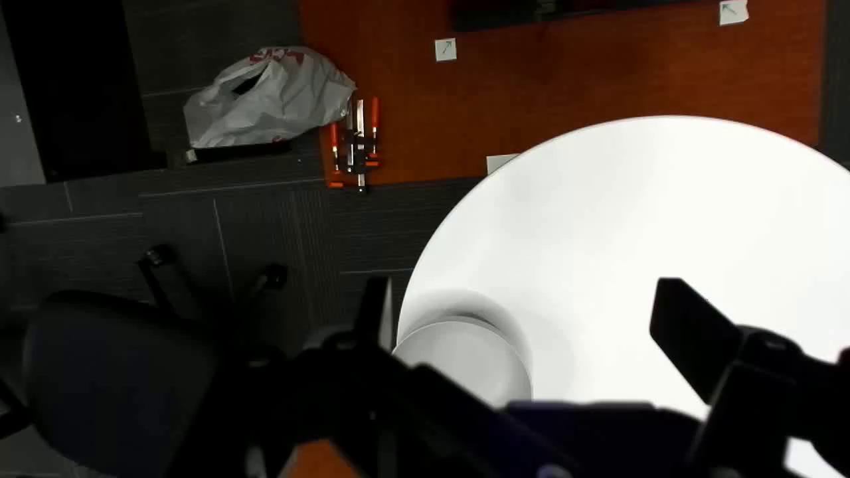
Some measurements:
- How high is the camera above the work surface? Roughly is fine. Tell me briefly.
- The camera is at 56 centimetres.
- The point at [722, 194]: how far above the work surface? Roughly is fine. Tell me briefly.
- Its height is 0 centimetres.
